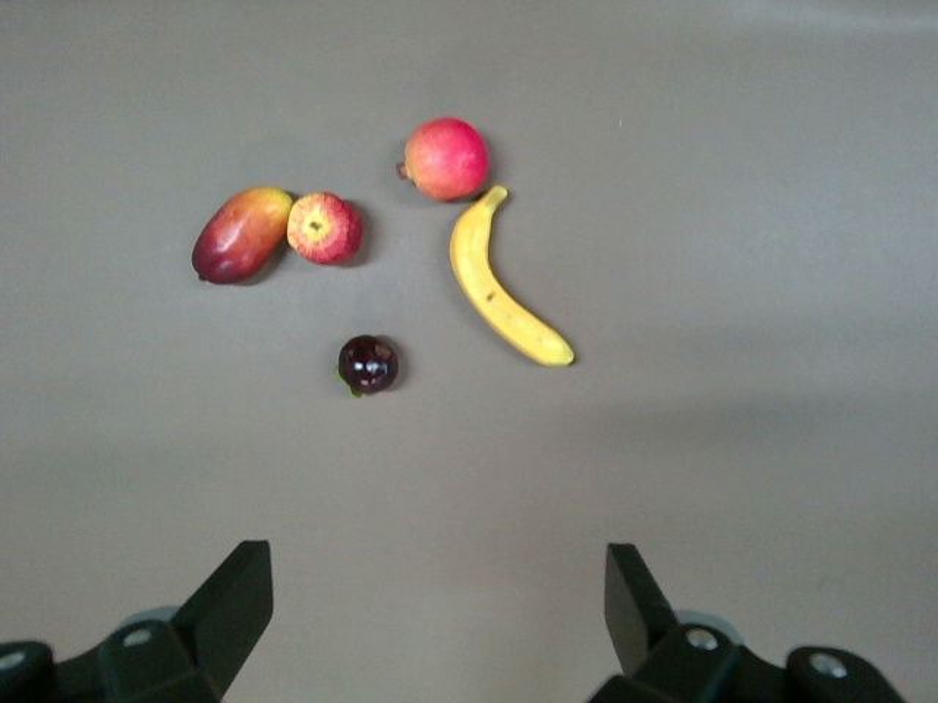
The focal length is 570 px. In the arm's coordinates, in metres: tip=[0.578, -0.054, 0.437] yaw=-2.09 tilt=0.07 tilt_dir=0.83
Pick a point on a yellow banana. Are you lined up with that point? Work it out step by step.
Yellow banana: pixel (516, 322)
Going straight down, the gripper lands at: (495, 386)
Error right in the image ≈ 0.024 m
Error up in the image ≈ 0.067 m
Image right, in the arm's axes = (cos(yaw), sin(yaw)) = (cos(-2.09), sin(-2.09)) = (-0.496, -0.868)
Image up, in the arm's axes = (-sin(yaw), cos(yaw)) = (0.868, -0.496)
Move = error right × image right + error up × image up = 0.024 × (-0.496, -0.868) + 0.067 × (0.868, -0.496) = (0.046, -0.054) m
Target = tip + move = (0.578, -0.054) + (0.046, -0.054) = (0.624, -0.108) m
Distance to move = √(0.046² + (-0.054)²) = 0.071 m
Lined up (within 0.02 m)? 0.071 ≥ 0.02, so no
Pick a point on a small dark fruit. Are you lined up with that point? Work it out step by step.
Small dark fruit: pixel (367, 366)
Going straight down, the gripper lands at: (495, 386)
Error right in the image ≈ -0.124 m
Error up in the image ≈ 0.027 m
Image right, in the arm's axes = (cos(yaw), sin(yaw)) = (cos(-2.09), sin(-2.09)) = (-0.496, -0.868)
Image up, in the arm's axes = (-sin(yaw), cos(yaw)) = (0.868, -0.496)
Move = error right × image right + error up × image up = -0.124 × (-0.496, -0.868) + 0.027 × (0.868, -0.496) = (0.085, 0.094) m
Target = tip + move = (0.578, -0.054) + (0.085, 0.094) = (0.663, 0.040) m
Distance to move = √(0.085² + 0.094²) = 0.127 m
Lined up (within 0.02 m)? 0.127 ≥ 0.02, so no
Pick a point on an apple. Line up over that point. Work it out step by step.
Apple: pixel (324, 227)
Going straight down, the gripper lands at: (495, 386)
Error right in the image ≈ -0.155 m
Error up in the image ≈ 0.162 m
Image right, in the arm's axes = (cos(yaw), sin(yaw)) = (cos(-2.09), sin(-2.09)) = (-0.496, -0.868)
Image up, in the arm's axes = (-sin(yaw), cos(yaw)) = (0.868, -0.496)
Move = error right × image right + error up × image up = -0.155 × (-0.496, -0.868) + 0.162 × (0.868, -0.496) = (0.217, 0.054) m
Target = tip + move = (0.578, -0.054) + (0.217, 0.054) = (0.795, 0.000) m
Distance to move = √(0.217² + 0.054²) = 0.224 m
Already lined up (within 0.02 m)? 0.224 ≥ 0.02, so no
